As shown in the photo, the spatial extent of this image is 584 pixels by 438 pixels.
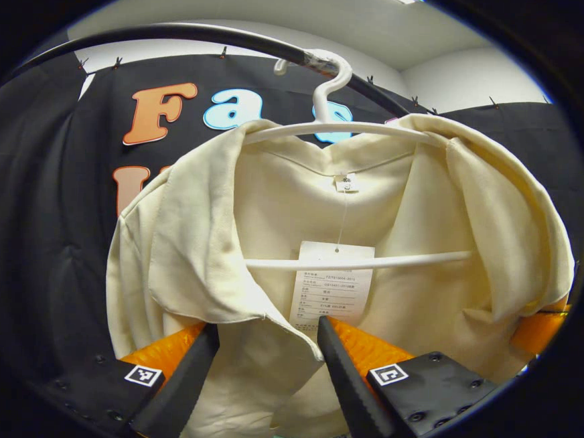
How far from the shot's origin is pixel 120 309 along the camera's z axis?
0.123m

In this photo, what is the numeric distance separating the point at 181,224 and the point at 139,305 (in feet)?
0.303

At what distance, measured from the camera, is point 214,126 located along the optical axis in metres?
0.695

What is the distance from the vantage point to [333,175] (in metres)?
0.144

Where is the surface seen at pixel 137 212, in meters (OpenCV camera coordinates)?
(-0.111, -0.006, 0.126)

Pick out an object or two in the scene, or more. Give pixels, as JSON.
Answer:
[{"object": "white hanger", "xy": [335, 126]}, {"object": "black rail", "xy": [215, 34]}, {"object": "cream shirt", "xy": [376, 202]}]

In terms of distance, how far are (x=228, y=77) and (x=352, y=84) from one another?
0.839 meters

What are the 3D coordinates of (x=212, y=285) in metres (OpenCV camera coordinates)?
(-0.037, 0.036, 0.093)

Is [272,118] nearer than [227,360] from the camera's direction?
No

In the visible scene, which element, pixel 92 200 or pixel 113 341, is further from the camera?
pixel 92 200

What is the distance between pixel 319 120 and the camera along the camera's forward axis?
0.392ft

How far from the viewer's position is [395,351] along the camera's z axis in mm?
80

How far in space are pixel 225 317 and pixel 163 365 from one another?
44mm

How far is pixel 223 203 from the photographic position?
10.5cm

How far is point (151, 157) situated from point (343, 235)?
0.771m

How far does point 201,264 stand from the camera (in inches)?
3.83

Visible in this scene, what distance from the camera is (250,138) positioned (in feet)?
0.406

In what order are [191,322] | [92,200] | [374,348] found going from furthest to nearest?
[92,200] > [191,322] > [374,348]
